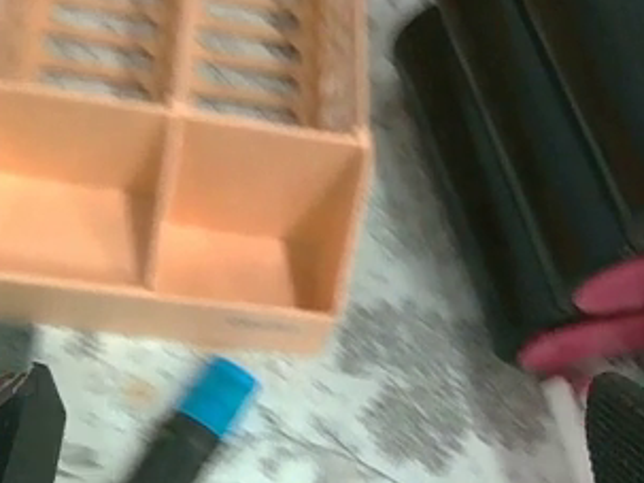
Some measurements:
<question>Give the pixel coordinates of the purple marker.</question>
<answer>There isn't a purple marker in this view.</answer>
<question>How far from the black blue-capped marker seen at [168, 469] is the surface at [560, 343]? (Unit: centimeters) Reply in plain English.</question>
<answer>18.6 centimeters or so.</answer>
